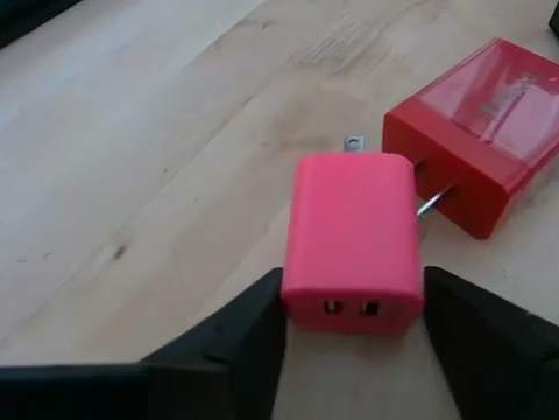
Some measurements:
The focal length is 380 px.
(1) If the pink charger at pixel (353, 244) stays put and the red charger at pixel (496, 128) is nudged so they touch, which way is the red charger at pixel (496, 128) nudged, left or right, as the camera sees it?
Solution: left
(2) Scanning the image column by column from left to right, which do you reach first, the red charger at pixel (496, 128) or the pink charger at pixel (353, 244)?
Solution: the pink charger
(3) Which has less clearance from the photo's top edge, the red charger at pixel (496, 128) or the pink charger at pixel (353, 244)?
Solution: the red charger
